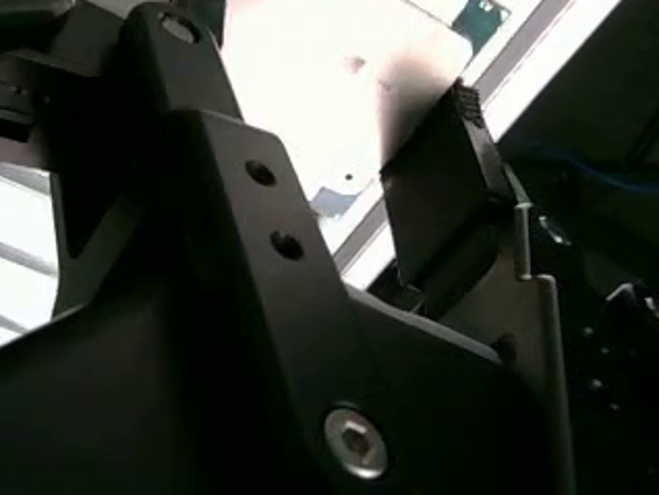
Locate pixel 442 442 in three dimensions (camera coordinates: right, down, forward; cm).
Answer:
(1.1, 2.0, 8.6)

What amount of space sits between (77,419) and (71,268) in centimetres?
4.3

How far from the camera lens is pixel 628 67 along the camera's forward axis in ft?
3.891

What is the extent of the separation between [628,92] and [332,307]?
1.231 metres

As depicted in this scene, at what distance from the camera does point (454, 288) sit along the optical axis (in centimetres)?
13.5

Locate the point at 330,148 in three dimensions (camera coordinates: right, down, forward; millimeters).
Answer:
(0, -19, 157)

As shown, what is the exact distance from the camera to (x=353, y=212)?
1.058ft

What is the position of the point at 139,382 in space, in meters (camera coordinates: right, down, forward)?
(-0.017, 0.012, 0.072)

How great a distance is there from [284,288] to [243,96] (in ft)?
0.252

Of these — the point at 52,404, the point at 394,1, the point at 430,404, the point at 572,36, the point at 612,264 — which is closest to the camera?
the point at 52,404

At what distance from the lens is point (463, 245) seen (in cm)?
13.9

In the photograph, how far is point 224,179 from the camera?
85 millimetres

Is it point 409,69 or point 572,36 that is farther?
point 572,36

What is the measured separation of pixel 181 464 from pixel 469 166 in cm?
8.9

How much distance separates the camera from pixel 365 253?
33.5cm

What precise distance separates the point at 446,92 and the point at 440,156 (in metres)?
0.012

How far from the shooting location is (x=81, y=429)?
6.5 cm

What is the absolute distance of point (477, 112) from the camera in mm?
153

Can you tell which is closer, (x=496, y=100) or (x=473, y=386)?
(x=473, y=386)

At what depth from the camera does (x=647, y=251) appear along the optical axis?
141.2cm

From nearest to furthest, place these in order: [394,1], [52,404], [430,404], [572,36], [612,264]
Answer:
[52,404] < [430,404] < [394,1] < [572,36] < [612,264]

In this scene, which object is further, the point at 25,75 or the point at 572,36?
the point at 572,36
